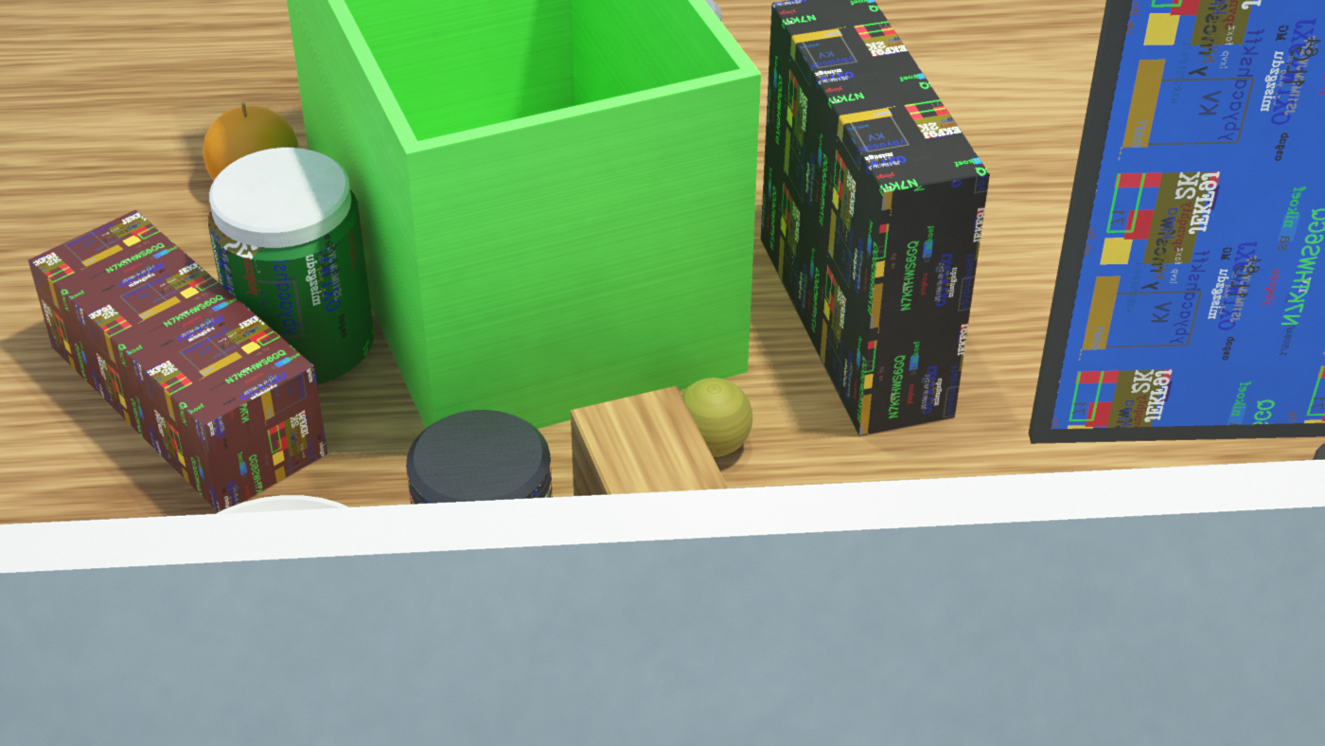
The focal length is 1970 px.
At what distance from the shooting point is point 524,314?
111.8 cm

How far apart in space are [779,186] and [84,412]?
17.73 inches

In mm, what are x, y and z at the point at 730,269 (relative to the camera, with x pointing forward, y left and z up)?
(1157, -40, 61)

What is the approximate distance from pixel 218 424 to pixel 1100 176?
1.627ft

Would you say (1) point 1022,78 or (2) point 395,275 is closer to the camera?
(2) point 395,275

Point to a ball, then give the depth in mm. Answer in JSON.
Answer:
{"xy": [719, 414], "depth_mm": 1133}

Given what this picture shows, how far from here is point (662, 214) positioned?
110.9 centimetres

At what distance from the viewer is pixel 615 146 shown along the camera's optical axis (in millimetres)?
1065

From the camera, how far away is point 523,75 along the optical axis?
54.10 inches

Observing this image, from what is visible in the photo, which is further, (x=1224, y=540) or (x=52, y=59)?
(x=52, y=59)

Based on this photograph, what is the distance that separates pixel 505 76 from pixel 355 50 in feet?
0.95

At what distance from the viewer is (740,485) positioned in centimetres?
114.7

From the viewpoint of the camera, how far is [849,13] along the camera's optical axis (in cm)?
118.2

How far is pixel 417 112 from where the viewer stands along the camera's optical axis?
1.36m

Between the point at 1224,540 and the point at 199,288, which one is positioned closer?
the point at 1224,540

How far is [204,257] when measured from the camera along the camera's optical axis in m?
1.30

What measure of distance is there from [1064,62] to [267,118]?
1.935 ft

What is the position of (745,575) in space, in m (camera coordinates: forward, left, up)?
(0.617, -0.026, -0.063)
